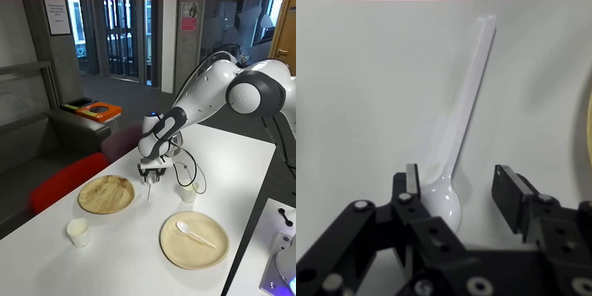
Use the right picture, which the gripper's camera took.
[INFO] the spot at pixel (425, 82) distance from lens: 184 millimetres
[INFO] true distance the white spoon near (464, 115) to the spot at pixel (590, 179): 110 millimetres
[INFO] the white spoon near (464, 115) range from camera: 195 millimetres
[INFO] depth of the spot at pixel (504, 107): 198 millimetres
